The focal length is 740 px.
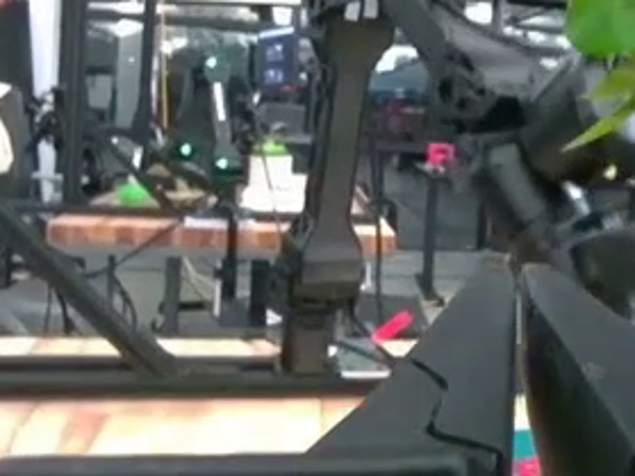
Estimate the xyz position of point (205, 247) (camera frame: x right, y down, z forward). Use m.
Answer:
(-0.239, 0.016, 1.751)

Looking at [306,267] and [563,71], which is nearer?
[563,71]

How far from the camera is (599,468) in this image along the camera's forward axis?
0.068 meters

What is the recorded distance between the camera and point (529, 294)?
9.2cm

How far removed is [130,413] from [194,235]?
1046mm

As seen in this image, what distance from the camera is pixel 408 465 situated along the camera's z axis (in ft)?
0.120

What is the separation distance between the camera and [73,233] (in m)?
1.801

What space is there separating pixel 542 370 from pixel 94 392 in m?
0.726

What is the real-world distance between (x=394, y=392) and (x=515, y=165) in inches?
14.99

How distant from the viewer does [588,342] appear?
0.076m

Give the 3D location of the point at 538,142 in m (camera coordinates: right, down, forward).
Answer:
(0.127, -0.055, 0.411)

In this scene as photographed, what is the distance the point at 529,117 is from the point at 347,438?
15.30 inches

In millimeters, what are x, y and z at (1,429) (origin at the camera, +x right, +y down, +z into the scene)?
(-255, 156, 691)

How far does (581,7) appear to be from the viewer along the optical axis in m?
0.166

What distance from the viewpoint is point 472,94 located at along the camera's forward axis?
451 millimetres

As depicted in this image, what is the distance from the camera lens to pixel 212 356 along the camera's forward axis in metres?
0.814

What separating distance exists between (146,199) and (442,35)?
1.668 m

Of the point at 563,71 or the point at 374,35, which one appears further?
the point at 374,35

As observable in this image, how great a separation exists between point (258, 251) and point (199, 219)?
193 millimetres

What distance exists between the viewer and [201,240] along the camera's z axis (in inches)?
69.01
